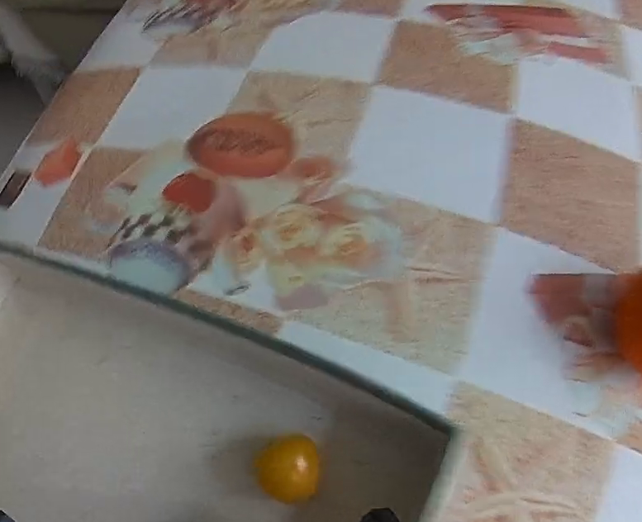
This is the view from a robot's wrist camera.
> Estimate how far from the lens the surface at x=219, y=406 is. Reply in plain English.
Roughly 16.9 cm.
> Distance between the surface at x=473, y=420 and the surface at x=337, y=196 please
Reply in plain English.
Close to 10.1 cm.
> I'd like to know the distance between the surface at x=286, y=494 and the surface at x=427, y=18. Reply in plain English.
Estimated: 24.9 cm.
> In terms of distance from the camera, does the surface at x=427, y=18 exceed the surface at x=473, y=420? Write 1 for yes and 0 for no.
1
> Do you think the surface at x=286, y=494 or the surface at x=337, y=196 is closer to the camera? Reply in plain English.
The nearer one is the surface at x=286, y=494.
> Tell me the distance from the viewpoint to the surface at x=103, y=78. Reply in plain English.
Looks like 27.7 cm.
